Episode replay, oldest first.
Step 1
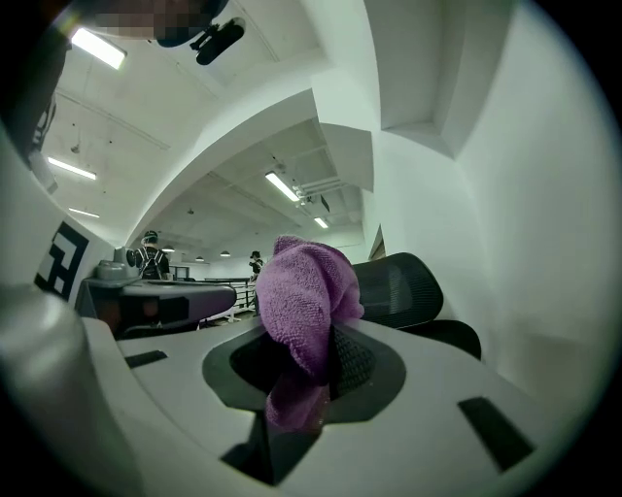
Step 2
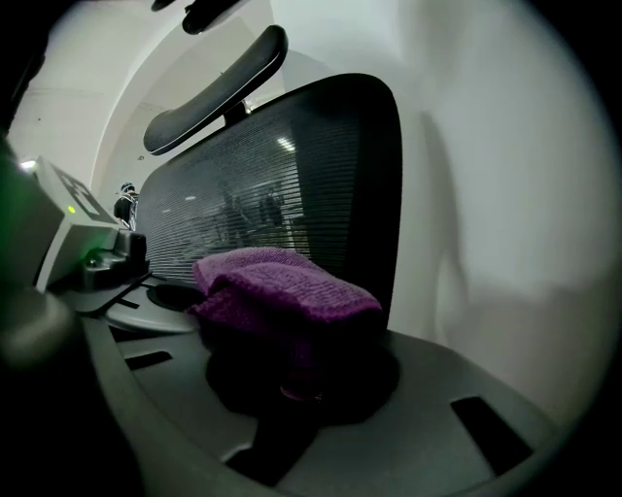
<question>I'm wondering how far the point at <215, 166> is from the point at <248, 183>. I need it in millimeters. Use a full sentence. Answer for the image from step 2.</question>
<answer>The 3D distance between the point at <248, 183> and the point at <215, 166> comes to 88 mm.</answer>
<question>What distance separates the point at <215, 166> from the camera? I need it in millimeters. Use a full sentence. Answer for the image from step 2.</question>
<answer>The camera depth at the point at <215, 166> is 221 mm.</answer>
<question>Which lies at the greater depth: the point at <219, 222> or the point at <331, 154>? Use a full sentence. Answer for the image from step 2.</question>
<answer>When the point at <219, 222> and the point at <331, 154> are compared by camera distance, the farther is the point at <219, 222>.</answer>
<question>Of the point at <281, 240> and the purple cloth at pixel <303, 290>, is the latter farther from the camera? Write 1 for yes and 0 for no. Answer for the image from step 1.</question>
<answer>0</answer>
